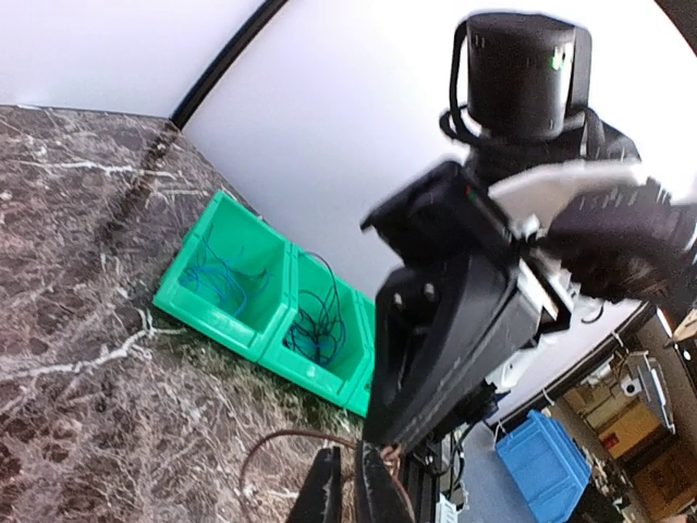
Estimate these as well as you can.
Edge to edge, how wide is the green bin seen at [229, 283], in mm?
132 mm.
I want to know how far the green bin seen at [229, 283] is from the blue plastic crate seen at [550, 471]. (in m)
0.673 m.
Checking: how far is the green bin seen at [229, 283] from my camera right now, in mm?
455 mm.
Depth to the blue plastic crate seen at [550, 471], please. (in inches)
22.3 in.
